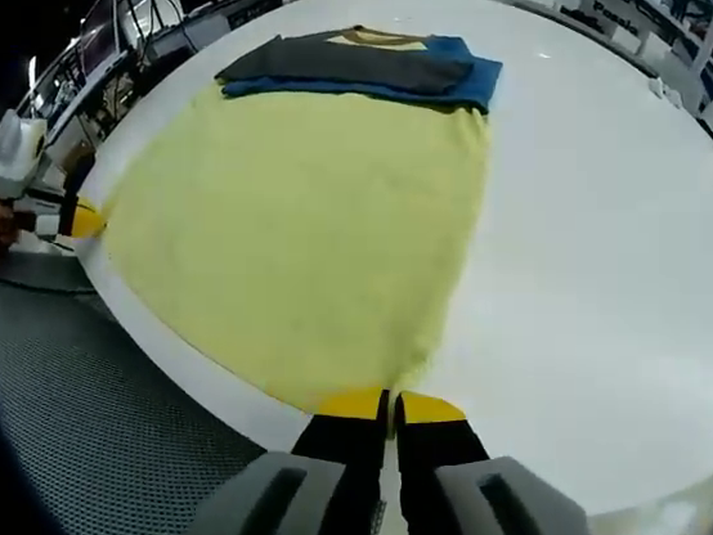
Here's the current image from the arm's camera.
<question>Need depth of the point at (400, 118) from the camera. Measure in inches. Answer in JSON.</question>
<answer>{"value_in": 7.5}</answer>
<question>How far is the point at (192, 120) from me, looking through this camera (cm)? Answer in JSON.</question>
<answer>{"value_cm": 24.0}</answer>
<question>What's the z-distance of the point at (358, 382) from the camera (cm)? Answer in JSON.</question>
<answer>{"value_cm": 12.2}</answer>
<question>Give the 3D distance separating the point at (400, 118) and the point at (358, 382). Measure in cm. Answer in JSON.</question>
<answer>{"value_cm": 18.9}</answer>
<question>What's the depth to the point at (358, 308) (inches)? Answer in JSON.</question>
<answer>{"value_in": 5.4}</answer>
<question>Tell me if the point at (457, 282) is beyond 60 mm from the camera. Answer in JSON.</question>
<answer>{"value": true}</answer>
